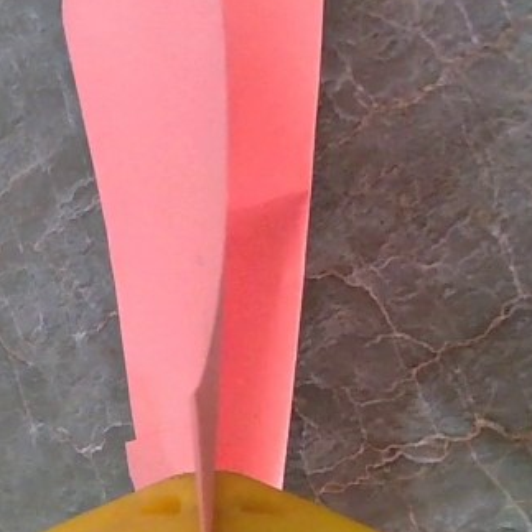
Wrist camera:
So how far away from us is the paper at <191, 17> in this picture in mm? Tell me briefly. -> About 141 millimetres.
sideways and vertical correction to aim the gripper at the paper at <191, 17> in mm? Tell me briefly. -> Move the gripper 5 millimetres left and 59 millimetres up.
